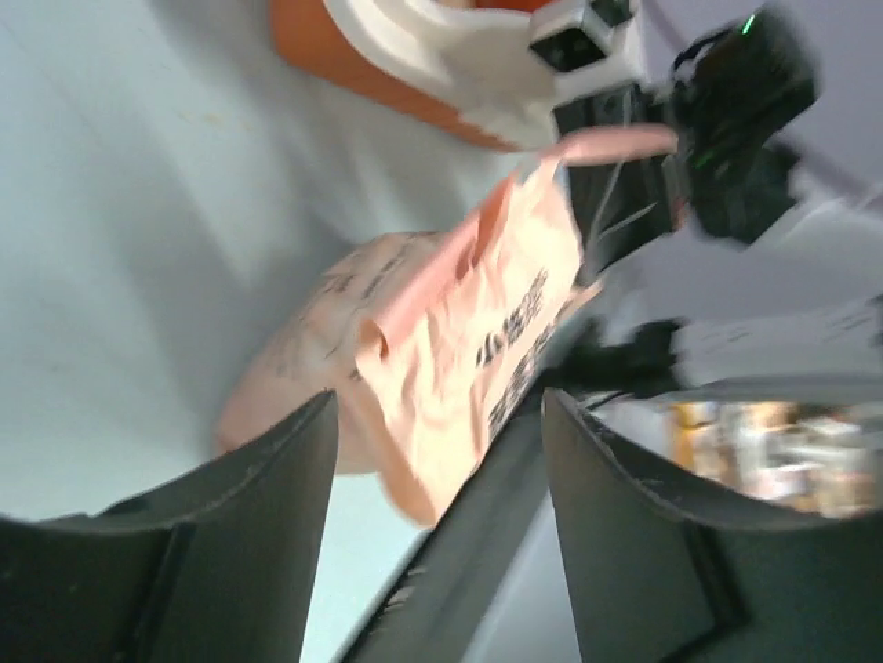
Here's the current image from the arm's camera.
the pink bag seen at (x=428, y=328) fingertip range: 5.3 cm
